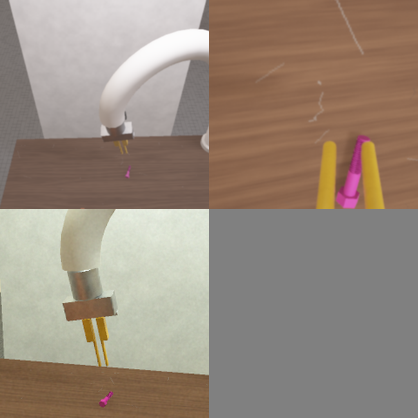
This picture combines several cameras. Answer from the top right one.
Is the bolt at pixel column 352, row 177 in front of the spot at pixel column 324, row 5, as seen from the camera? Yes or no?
no

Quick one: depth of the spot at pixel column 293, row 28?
150mm

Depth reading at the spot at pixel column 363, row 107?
171mm

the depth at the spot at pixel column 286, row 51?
154mm

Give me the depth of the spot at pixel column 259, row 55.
154mm

